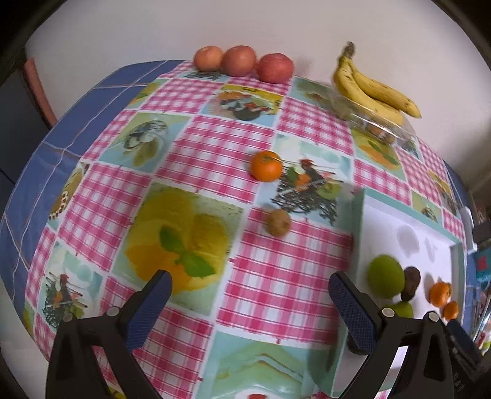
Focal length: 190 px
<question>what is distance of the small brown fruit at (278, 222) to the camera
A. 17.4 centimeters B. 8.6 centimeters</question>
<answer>A</answer>
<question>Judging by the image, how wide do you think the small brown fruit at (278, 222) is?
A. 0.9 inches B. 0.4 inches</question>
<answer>A</answer>
